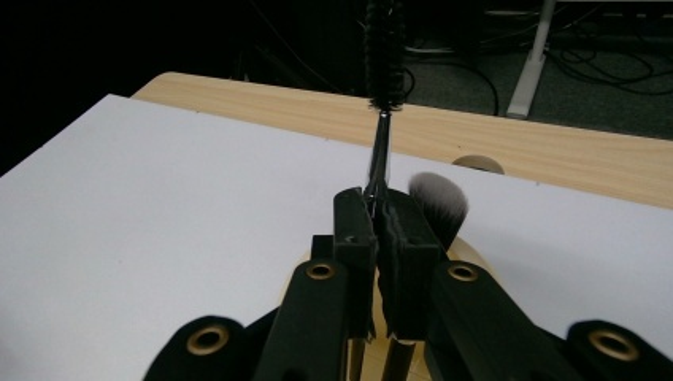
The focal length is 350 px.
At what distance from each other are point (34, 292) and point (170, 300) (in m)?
0.151

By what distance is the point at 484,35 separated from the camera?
1528 mm

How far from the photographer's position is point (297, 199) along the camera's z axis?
1.043ft

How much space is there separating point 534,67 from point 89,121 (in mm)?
1455

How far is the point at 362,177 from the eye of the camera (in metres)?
0.317

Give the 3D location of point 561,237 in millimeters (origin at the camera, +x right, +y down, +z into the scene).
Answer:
(159, 33, 242)

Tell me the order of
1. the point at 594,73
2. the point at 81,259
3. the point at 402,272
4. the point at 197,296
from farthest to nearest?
the point at 594,73 > the point at 81,259 > the point at 197,296 > the point at 402,272

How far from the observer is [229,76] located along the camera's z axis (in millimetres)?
1369

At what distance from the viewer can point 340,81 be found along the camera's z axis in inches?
57.52

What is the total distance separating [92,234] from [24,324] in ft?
0.300

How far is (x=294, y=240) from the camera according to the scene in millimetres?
290

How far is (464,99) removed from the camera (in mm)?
1368

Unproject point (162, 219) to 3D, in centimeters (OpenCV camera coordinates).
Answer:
(-17.2, 2.9, 34.1)

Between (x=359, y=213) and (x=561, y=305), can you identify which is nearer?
(x=359, y=213)

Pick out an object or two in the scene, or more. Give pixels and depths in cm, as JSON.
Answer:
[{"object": "brush", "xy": [383, 88], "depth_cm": 9.3}]

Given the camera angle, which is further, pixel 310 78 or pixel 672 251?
pixel 310 78

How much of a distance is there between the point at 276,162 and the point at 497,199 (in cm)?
20.9

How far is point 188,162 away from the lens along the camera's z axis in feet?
1.273
